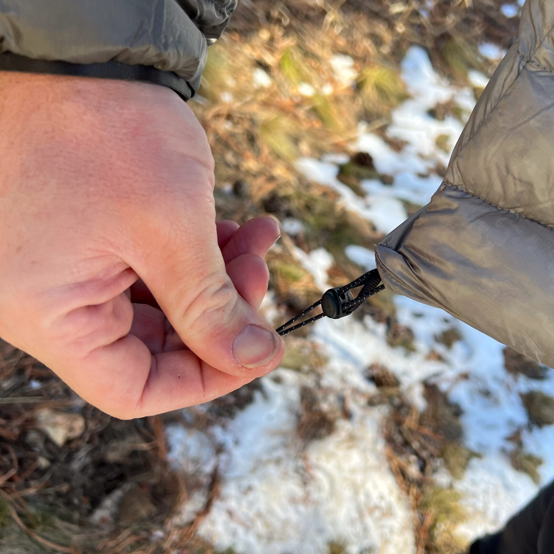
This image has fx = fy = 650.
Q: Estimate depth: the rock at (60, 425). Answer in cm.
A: approximately 65.1 cm
